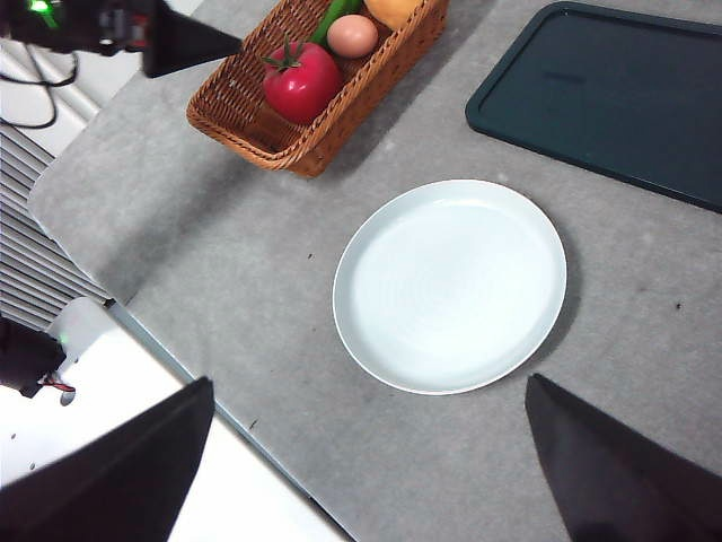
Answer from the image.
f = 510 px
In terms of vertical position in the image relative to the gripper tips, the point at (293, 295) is further up.
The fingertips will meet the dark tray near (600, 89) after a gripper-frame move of 19.9 cm right, 5.7 cm up and 36.3 cm forward.
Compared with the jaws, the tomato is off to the left.
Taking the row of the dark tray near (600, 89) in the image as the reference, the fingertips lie below it.
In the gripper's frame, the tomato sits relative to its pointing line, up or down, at 6.5 cm up.
